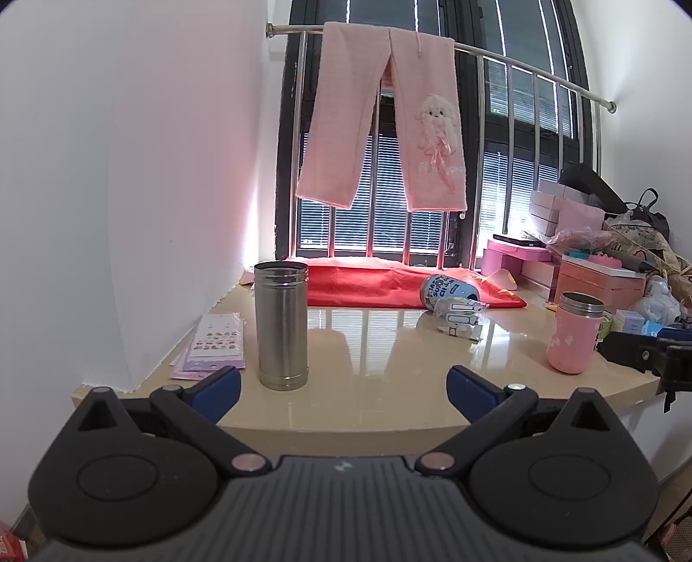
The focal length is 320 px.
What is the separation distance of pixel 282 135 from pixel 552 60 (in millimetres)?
1393

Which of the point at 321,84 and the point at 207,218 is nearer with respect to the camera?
the point at 207,218

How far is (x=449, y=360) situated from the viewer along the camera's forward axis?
47.7cm

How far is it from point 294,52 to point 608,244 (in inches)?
49.33

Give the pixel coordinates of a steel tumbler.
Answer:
[281, 324]

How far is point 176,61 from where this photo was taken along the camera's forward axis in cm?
34.2

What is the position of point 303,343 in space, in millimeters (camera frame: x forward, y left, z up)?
(386, 54, -63)

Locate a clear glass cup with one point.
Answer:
[461,317]

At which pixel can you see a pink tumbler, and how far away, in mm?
(573, 333), 397 mm

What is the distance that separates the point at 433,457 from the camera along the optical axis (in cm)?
6.1

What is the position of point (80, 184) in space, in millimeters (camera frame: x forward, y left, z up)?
(249, 292, 116)

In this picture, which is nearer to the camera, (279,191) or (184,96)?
(184,96)

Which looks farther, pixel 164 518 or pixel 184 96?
pixel 184 96

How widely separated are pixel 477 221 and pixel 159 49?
1.132 m

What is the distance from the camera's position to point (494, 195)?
1134 millimetres

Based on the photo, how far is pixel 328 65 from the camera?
872 millimetres

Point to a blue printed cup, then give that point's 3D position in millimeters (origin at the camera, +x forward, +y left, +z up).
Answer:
[450,291], at (627, -205, -2)

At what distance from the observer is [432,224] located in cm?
119.4

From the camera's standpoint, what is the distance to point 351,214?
1.116m

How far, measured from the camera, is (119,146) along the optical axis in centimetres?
26.9

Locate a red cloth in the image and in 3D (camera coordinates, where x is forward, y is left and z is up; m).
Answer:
(389,282), at (0.853, -0.110, 0.020)

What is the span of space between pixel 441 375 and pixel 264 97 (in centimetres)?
109.7
